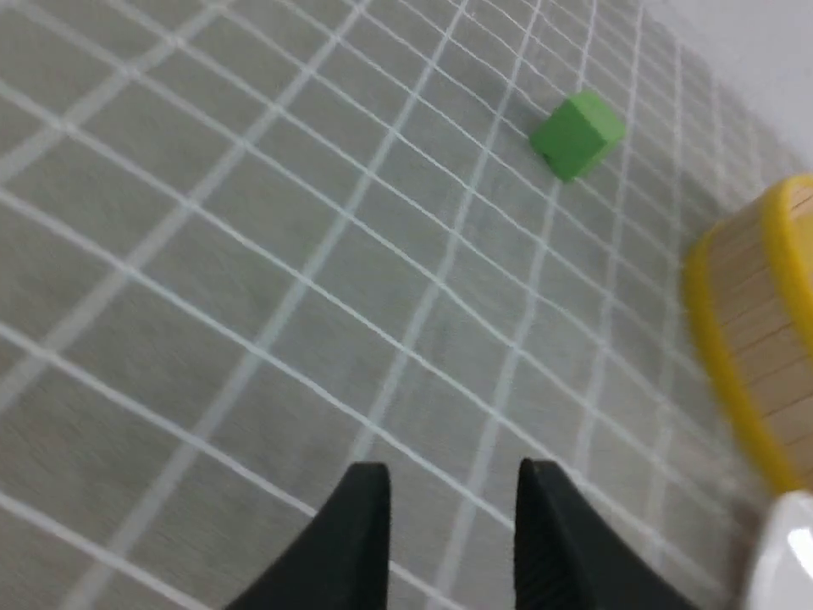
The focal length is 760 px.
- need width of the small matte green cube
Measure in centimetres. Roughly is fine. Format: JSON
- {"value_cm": 5}
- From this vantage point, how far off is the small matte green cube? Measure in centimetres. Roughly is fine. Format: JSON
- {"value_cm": 42}
